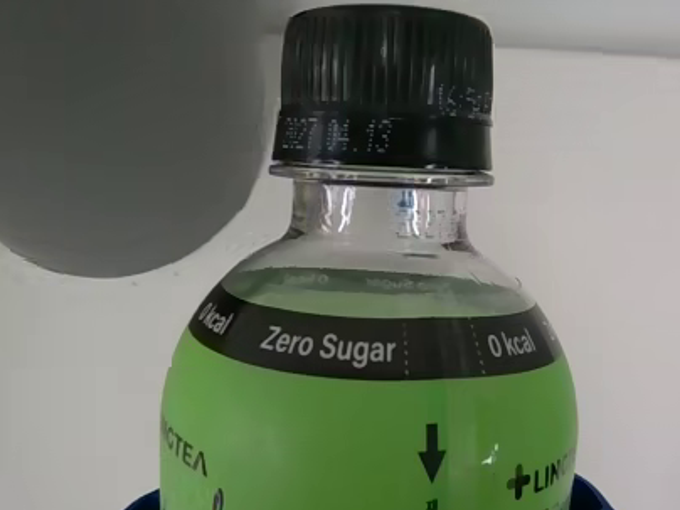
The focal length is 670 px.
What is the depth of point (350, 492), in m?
0.08
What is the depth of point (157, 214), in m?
0.29
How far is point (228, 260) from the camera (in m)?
0.34
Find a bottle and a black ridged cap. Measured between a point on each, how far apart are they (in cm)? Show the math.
Bottle: pixel (367, 473), depth ≈ 8.1 cm
Black ridged cap: pixel (342, 85), depth ≈ 9.7 cm
Gap in the image plane ≈ 5.2 cm
Depth gap = 9.7 - 8.1 = 1.6 cm
Distance = sqrt(gap in the image plane^2 + depth gap^2) = sqrt(5.2^2 + 1.6^2) = 5.4 cm
